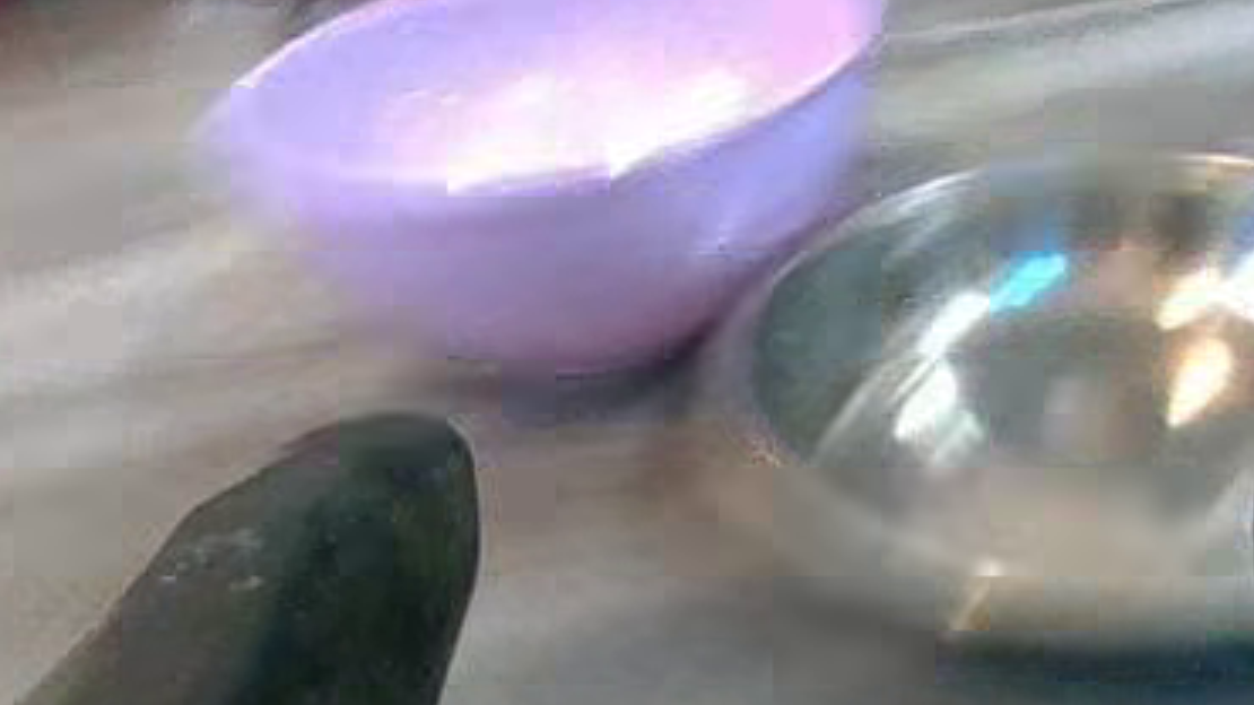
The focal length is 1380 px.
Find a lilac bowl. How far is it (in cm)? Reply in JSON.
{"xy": [452, 150], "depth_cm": 32.7}
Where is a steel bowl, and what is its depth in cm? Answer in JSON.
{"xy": [1001, 411], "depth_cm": 25.6}
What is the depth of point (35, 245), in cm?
38.9
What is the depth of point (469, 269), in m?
0.249
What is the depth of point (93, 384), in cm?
32.0
